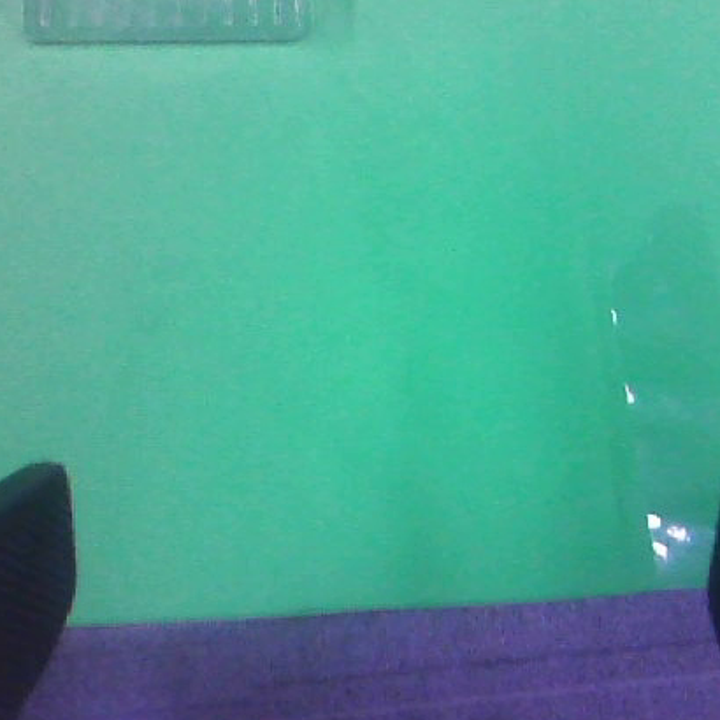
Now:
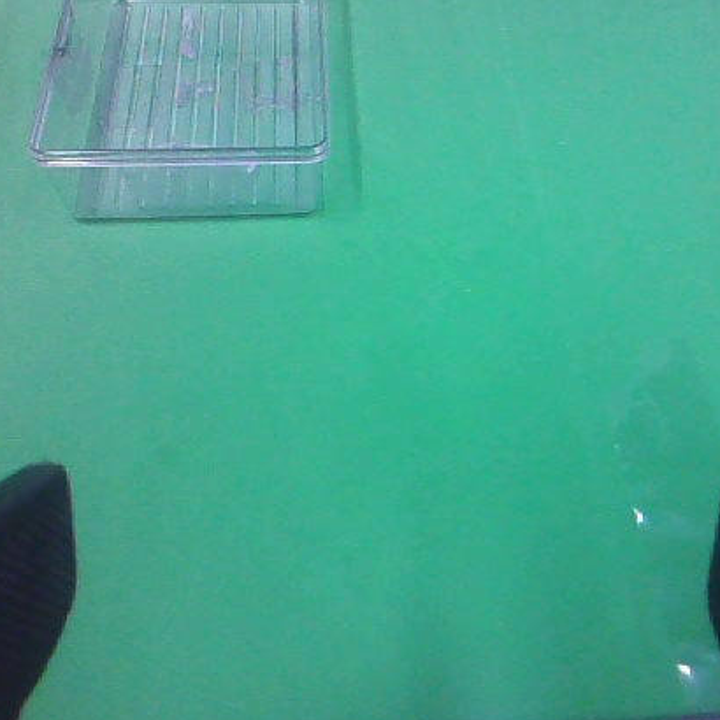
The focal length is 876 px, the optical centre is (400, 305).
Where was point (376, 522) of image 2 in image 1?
[366, 400]
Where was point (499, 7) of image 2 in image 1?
out of view
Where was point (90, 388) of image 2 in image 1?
[61, 250]
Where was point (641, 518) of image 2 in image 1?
[632, 398]
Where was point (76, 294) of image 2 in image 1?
[35, 136]
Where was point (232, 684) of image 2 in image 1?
[226, 558]
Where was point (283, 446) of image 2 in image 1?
[270, 318]
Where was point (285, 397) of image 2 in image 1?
[270, 263]
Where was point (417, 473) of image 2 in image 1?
[408, 349]
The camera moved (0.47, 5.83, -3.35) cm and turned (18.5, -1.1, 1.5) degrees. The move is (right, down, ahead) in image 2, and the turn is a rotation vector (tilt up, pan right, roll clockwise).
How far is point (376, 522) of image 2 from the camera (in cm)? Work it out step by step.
Same point in image 1: (366, 400)
Lens distortion: small
Corrected for the turn = (366, 400) rotated by (-18.5, 1.1, -1.5) degrees = (387, 708)
Parallax in y = 708 - 522 = 186 px
Pixels from centre = 708 - 305 = 403 px
Depth = (focal length * move down - pixels from centre * move ahead) / parallax = (876 * 5.83 - 403 * (-3.35)) / 186 = (5107.08 - (-1350.05)) / 186 = 6457.13 / 186 = 34.7 cm
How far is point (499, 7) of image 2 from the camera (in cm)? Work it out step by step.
Same point in image 1: out of view, so can't triangulate
Depth by eye ~ 53.8 cm
